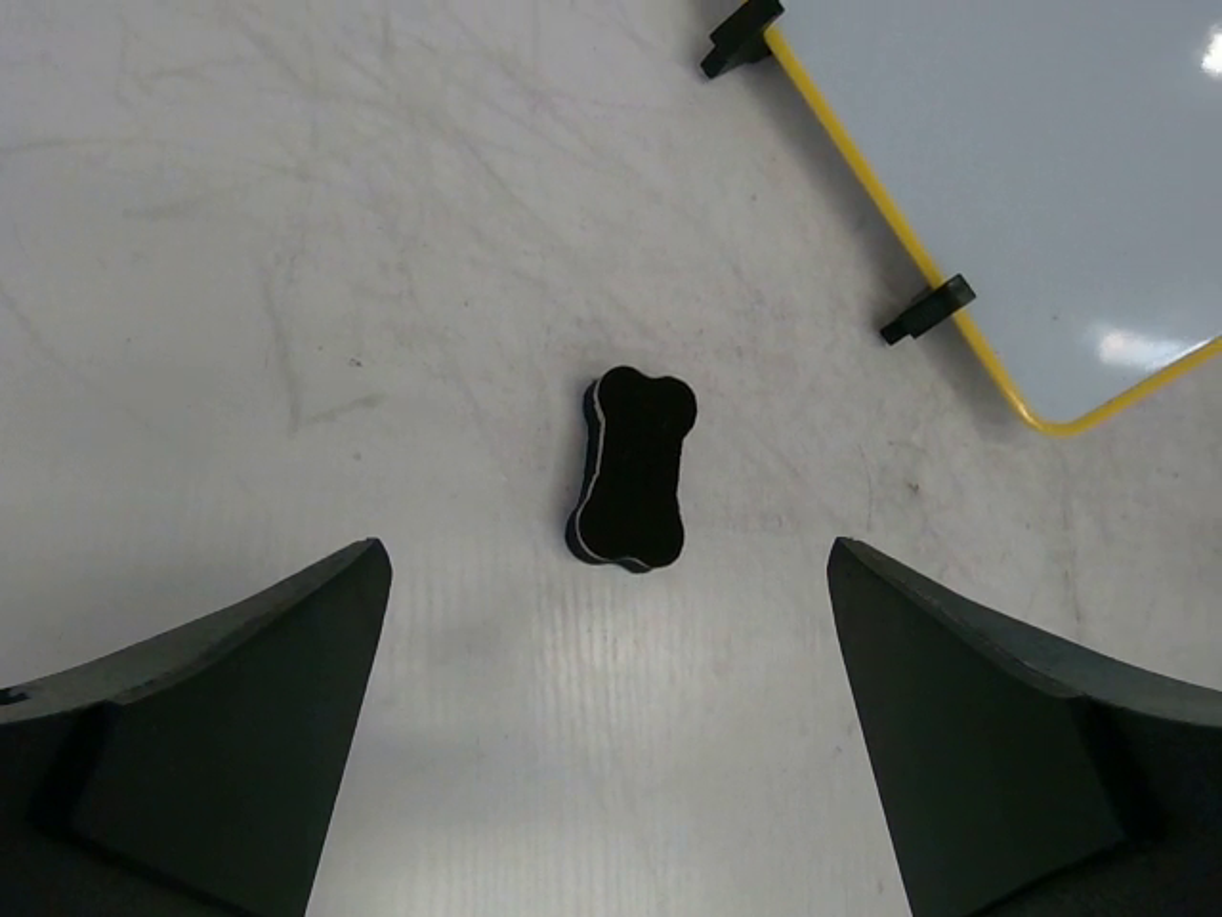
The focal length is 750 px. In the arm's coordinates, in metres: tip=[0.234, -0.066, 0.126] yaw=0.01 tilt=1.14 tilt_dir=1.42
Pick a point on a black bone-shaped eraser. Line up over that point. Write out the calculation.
Black bone-shaped eraser: pixel (625, 524)
Going straight down, the gripper lands at: (501, 594)
Offset right in the image ~ 0.039 m
Offset up in the image ~ 0.024 m
Image right, in the arm's axes = (cos(yaw), sin(yaw)) = (cos(0.01), sin(0.01)) = (1.000, 0.010)
Image up, in the arm's axes = (-sin(yaw), cos(yaw)) = (-0.010, 1.000)
Move = offset right * image right + offset up * image up = 0.039 * (1.000, 0.010) + 0.024 * (-0.010, 1.000) = (0.039, 0.024) m
Target = tip + move = (0.234, -0.066) + (0.039, 0.024) = (0.273, -0.042) m
Length of the move = sqrt(0.039**2 + 0.024**2) = 0.046 m
Lined up already (within 0.02 m)? 0.046 >= 0.02, so no
